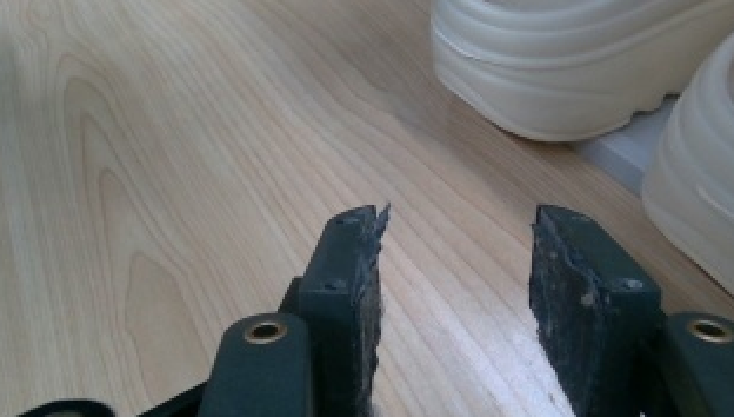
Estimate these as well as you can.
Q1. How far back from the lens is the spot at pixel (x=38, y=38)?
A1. About 0.343 m

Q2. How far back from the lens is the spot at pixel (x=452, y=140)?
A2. About 0.214 m

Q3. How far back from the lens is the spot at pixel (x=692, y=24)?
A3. About 0.159 m

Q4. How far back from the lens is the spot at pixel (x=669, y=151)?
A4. About 0.131 m

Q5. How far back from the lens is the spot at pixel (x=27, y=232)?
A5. About 0.239 m

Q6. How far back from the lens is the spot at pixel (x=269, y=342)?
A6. About 0.069 m

